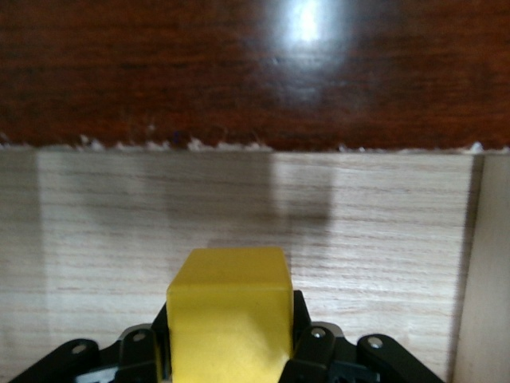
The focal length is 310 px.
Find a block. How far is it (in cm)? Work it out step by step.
Pixel: (229, 295)
Edges: (168, 315), (292, 315)
Apparent size = 292 - 168 = 124 px
True size ≈ 4.6 cm
Distance from the camera = focal length · true size / apparent size = 310 · 4.6 / 124 = 11.5 cm
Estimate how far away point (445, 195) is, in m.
0.169
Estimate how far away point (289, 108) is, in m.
0.077
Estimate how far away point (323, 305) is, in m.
0.177
